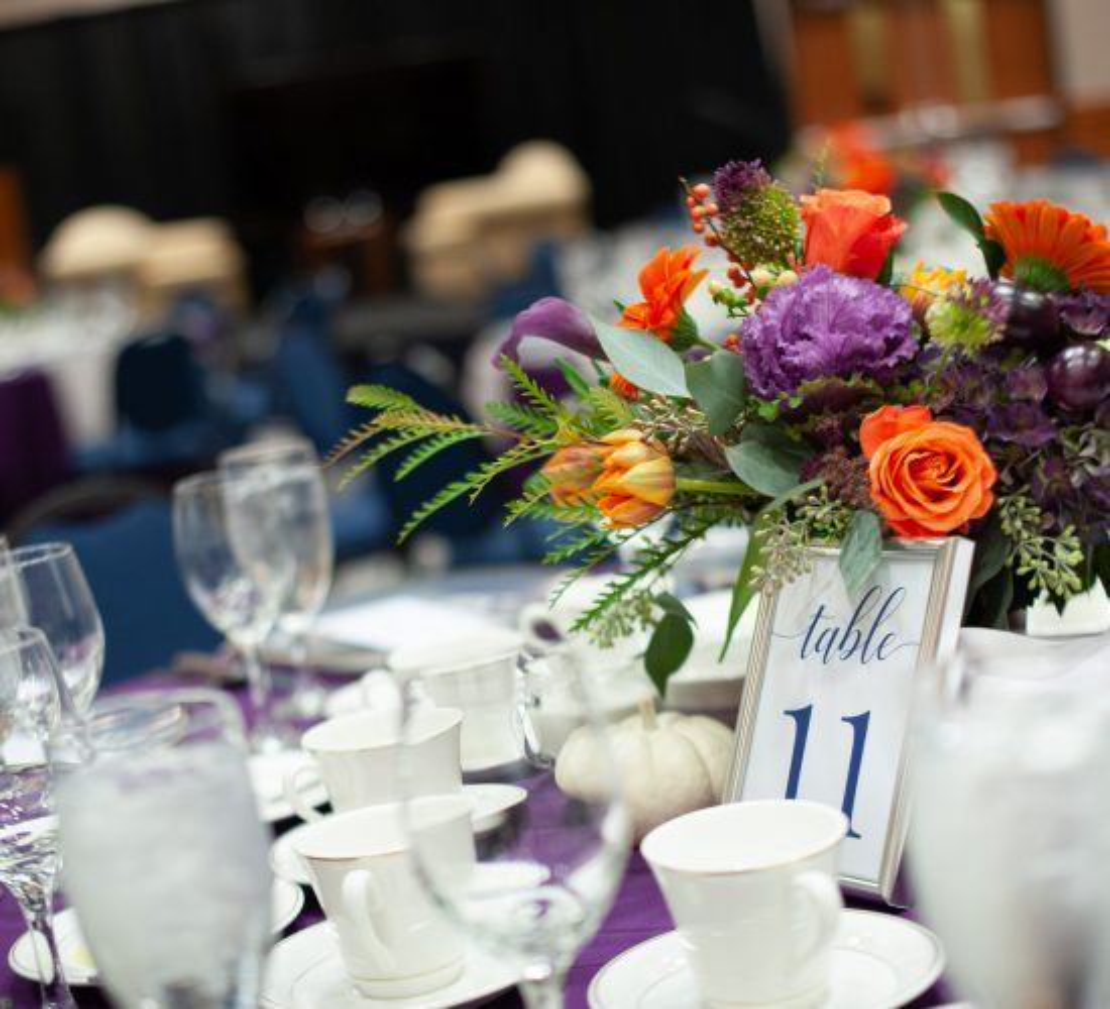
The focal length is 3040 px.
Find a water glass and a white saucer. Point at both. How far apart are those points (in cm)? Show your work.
Water glass: pixel (235, 574), depth: about 187.7 cm
White saucer: pixel (81, 953), depth: about 143.8 cm
Difference in the image plane: about 17.2 cm
Depth difference = 187.7 - 143.8 = 43.9 cm
Total distance = sqrt(difference in the image plane^2 + depth difference^2) = sqrt(17.2^2 + 43.9^2) = 47.1 cm
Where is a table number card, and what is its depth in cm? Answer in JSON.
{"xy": [846, 691], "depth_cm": 139.3}
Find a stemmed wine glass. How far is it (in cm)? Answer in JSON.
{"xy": [297, 541], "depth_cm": 189.0}
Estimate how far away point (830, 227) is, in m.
1.425
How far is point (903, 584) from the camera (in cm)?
137.8
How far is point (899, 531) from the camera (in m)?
1.366
